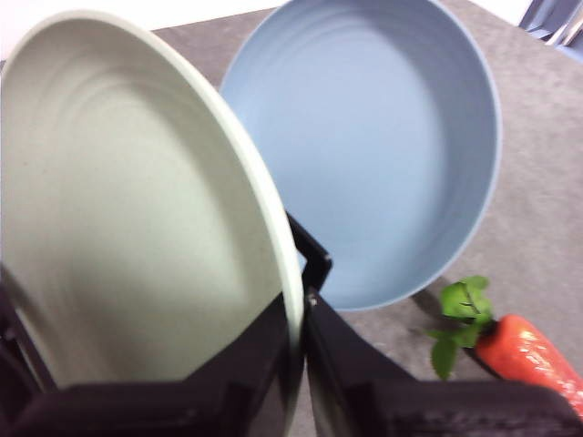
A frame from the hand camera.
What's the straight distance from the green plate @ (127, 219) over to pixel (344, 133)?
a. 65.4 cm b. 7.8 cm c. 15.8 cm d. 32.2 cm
c. 15.8 cm
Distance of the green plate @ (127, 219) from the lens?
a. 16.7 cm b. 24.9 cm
a. 16.7 cm
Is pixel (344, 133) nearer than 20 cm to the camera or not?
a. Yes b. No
b. No
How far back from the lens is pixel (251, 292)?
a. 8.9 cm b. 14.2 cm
b. 14.2 cm
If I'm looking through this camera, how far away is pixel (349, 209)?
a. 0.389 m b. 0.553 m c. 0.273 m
c. 0.273 m
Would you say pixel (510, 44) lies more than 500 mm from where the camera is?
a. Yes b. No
a. Yes
